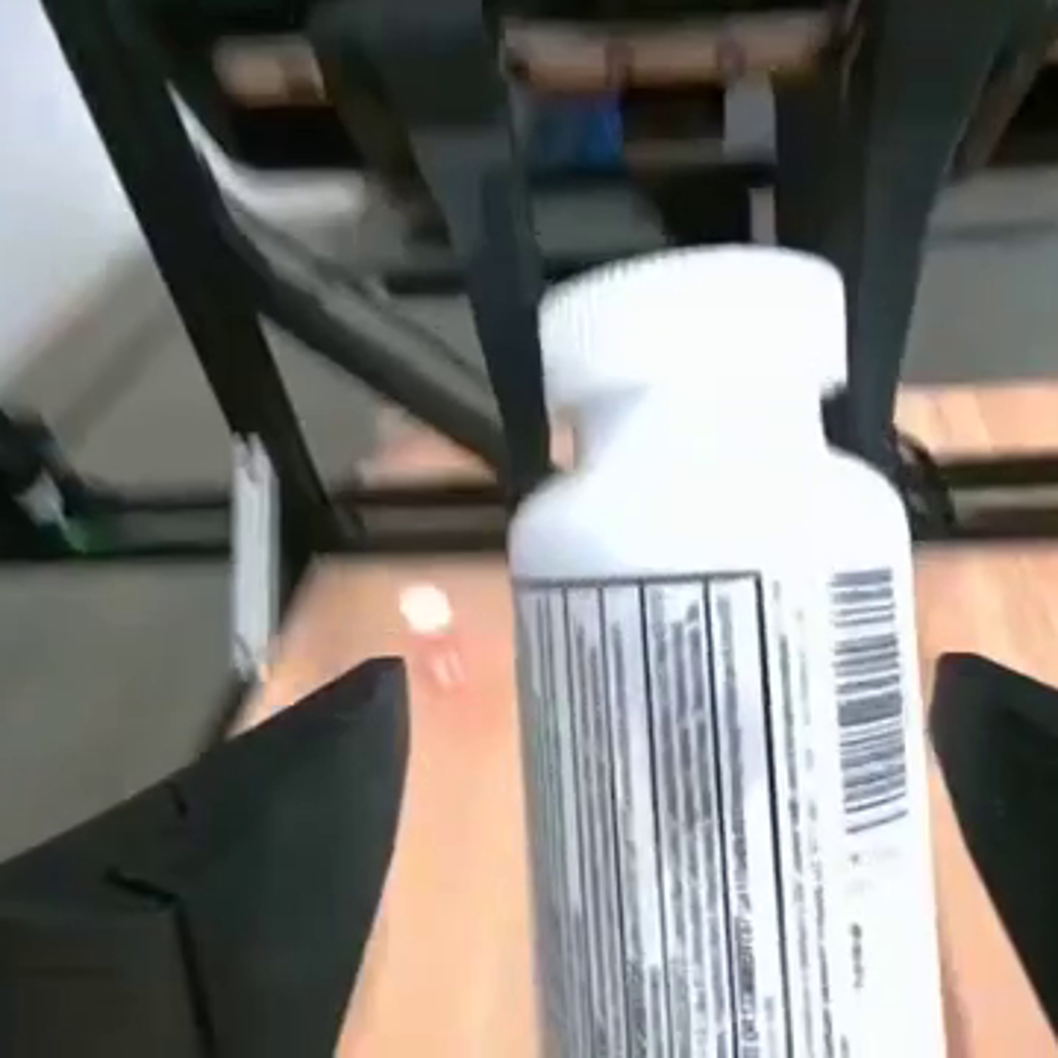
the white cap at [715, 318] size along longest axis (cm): 4.4
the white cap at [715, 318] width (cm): 1.8
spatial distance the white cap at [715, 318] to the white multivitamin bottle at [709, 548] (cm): 3.1
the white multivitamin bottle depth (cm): 11.6
